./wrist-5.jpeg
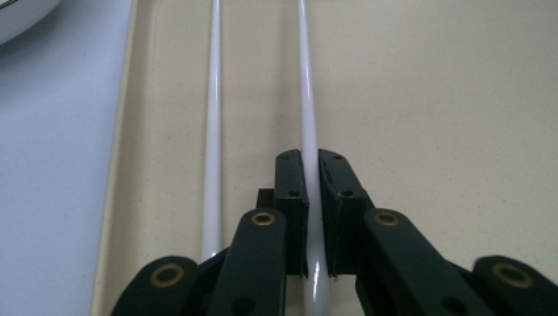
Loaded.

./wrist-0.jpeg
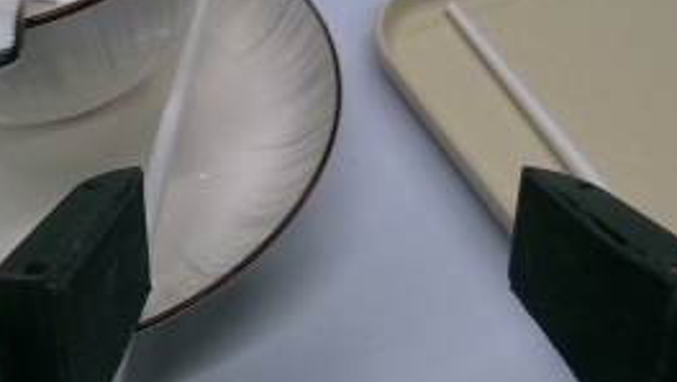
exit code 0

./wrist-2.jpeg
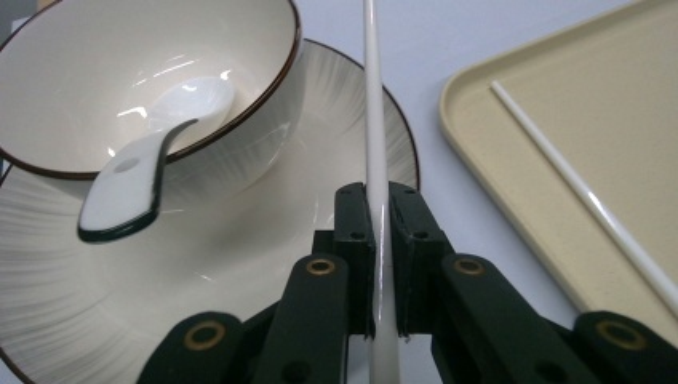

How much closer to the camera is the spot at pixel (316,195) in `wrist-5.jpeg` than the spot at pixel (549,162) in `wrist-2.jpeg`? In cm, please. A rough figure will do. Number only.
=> 8
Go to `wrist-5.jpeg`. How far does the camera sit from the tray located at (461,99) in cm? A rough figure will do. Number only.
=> 15
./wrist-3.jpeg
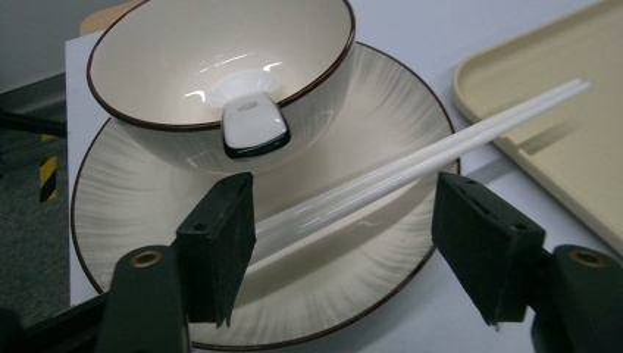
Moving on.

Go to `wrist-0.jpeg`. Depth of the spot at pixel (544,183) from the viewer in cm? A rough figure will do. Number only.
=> 9
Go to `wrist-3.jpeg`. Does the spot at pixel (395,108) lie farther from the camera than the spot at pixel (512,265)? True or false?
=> true
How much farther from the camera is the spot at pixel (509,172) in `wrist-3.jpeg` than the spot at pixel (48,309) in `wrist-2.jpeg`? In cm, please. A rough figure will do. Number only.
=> 3
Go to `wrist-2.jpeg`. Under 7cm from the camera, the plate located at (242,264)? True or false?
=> false
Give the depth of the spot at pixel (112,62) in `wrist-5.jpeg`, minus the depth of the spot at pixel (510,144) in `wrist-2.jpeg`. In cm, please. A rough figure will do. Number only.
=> -3
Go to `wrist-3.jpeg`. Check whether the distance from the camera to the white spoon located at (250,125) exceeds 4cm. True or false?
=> true
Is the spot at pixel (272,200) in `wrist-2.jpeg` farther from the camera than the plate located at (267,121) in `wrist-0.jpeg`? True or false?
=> false
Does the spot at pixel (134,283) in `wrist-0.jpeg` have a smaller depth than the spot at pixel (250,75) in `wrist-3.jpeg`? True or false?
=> true
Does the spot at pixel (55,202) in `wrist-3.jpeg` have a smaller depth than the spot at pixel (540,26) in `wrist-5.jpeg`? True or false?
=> false
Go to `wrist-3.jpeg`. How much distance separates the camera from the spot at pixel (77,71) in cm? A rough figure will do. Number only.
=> 26
